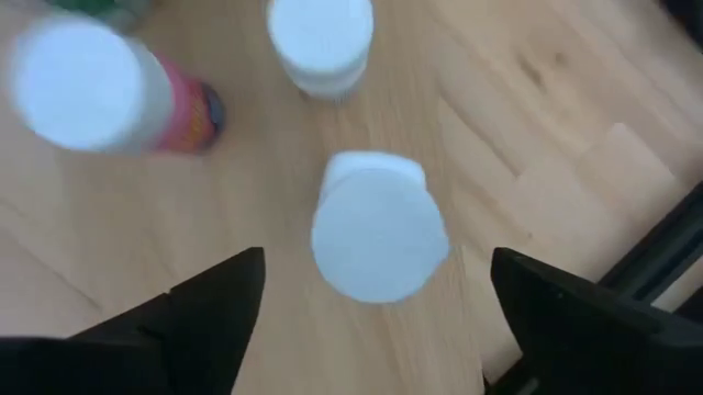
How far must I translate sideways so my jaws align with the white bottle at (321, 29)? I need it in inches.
left by 0.8
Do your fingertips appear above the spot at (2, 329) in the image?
yes
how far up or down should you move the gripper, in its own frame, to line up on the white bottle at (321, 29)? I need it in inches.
up by 2.6
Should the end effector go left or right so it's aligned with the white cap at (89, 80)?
left
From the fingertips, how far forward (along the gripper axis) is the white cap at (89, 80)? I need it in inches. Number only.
0.4
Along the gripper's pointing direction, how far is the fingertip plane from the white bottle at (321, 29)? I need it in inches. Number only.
1.1
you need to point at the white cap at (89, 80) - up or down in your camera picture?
up
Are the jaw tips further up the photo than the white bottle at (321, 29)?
no
